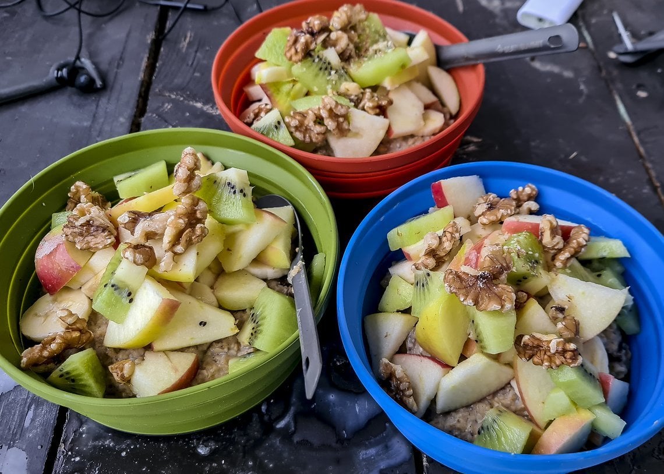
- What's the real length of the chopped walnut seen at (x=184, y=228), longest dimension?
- 38 mm.
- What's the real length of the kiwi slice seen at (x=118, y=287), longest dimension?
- 35 mm.
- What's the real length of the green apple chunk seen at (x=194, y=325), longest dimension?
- 39 mm.
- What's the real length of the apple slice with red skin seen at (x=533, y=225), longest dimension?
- 36 mm.
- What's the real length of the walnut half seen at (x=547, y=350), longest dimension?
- 30 mm.
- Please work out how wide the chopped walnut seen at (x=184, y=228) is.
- 19 mm.
